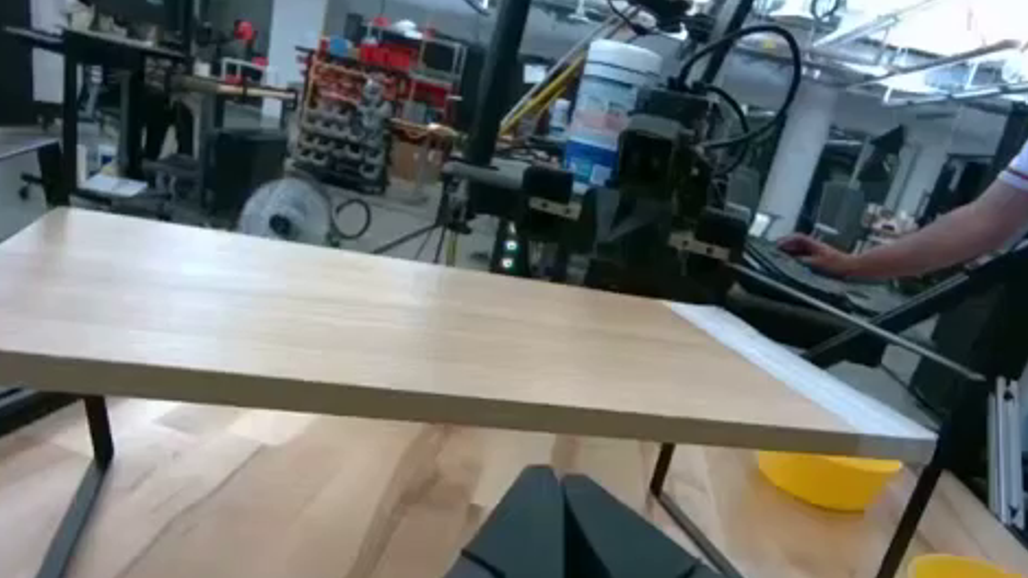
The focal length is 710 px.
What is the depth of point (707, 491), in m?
0.553
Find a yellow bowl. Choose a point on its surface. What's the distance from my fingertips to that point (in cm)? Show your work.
Where the fingertips would meet: pixel (568, 503), depth ≈ 11.0 cm
Yellow bowl: pixel (838, 482), depth ≈ 57.0 cm
Forward = object depth − fingertip depth = 57.0 − 11.0 = 46.0 cm
Right of the fingertips ≈ 26.2 cm
Down from the fingertips ≈ 6.4 cm
Total distance = √(forward² + right² + down²) = √(46.0² + 26.2² + 6.4²) = 53.3 cm
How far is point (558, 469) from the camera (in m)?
0.532
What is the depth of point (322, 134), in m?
3.561
